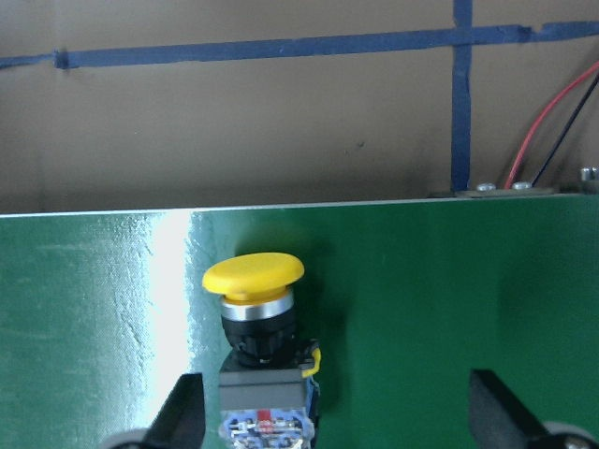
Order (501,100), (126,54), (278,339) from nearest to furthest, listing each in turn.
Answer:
1. (278,339)
2. (501,100)
3. (126,54)

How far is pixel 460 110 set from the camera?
0.786ft

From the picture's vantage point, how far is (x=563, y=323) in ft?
0.579

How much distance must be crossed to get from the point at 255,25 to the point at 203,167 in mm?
87

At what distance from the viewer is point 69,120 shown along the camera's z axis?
26.6 cm

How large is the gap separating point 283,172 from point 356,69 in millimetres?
71

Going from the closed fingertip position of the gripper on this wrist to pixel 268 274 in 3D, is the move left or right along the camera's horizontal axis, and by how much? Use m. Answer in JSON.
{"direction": "left", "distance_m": 0.024}

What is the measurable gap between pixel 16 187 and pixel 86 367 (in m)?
0.139

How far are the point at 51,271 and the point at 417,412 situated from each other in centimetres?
17.6

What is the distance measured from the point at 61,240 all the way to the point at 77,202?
0.079m

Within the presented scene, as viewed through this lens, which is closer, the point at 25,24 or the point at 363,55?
the point at 363,55

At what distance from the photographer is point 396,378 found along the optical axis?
0.186 metres

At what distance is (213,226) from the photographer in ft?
0.623

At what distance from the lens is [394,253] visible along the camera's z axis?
18.2cm

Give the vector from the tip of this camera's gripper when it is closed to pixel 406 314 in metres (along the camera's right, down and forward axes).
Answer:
(0.033, -0.020, 0.024)

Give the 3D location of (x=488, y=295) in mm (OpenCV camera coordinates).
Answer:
(77, 29, 179)

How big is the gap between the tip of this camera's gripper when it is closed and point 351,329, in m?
0.031

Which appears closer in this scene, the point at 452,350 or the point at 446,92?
the point at 452,350

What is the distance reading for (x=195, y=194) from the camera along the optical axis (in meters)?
0.260

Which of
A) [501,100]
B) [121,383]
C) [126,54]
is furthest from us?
[126,54]

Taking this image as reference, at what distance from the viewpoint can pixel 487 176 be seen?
0.787 ft

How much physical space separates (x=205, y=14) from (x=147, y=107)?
0.209 ft

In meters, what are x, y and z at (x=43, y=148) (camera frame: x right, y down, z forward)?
(-0.160, -0.047, 0.269)

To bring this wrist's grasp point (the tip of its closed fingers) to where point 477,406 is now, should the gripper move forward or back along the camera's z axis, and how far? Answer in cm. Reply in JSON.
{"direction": "back", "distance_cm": 2.3}

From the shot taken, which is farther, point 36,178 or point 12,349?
point 36,178

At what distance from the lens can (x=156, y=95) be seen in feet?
0.849

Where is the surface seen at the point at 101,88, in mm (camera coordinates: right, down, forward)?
(-121, -82, 263)
